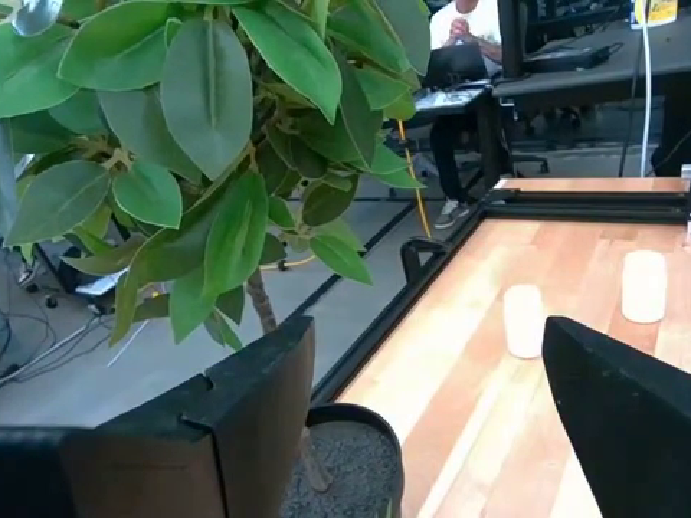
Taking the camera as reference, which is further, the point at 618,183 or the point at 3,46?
the point at 618,183

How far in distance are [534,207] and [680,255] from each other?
25.5cm

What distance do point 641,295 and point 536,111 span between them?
28.97 inches

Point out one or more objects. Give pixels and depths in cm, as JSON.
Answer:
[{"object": "dark pot", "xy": [344, 453], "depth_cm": 34.3}]

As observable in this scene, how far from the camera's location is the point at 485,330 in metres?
0.557

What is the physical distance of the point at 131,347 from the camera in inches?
111.66

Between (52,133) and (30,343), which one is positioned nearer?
(52,133)

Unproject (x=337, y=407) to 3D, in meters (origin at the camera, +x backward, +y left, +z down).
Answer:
(-0.369, 0.006, 0.118)

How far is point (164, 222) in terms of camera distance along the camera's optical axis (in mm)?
131

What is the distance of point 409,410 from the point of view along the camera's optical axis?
18.67 inches

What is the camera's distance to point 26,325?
348.8 centimetres

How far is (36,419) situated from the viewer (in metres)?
2.417

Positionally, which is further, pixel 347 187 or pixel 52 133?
pixel 347 187

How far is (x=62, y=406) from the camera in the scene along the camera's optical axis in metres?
2.462

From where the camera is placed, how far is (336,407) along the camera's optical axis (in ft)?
1.211

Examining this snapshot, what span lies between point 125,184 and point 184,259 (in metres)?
0.027

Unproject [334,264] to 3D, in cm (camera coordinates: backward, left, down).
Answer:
(-21.0, 0.4, 0.2)

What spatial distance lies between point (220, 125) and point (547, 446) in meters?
0.393
